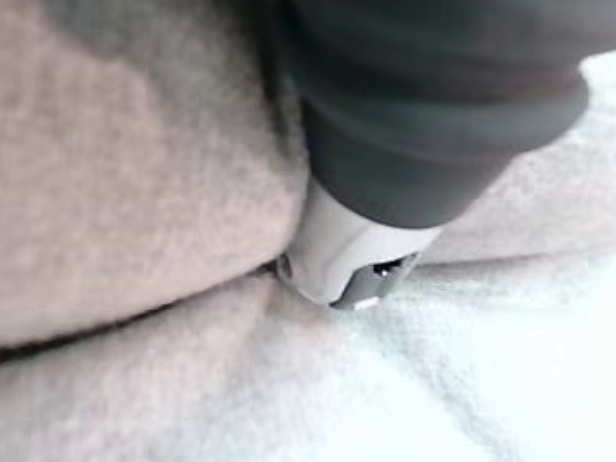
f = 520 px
the depth at the spot at pixel [575, 75]? 0.066 m
What is the depth value of the spot at pixel [26, 315]? 0.070 m
i need the depth for the spot at pixel [416, 111] 0.066 m
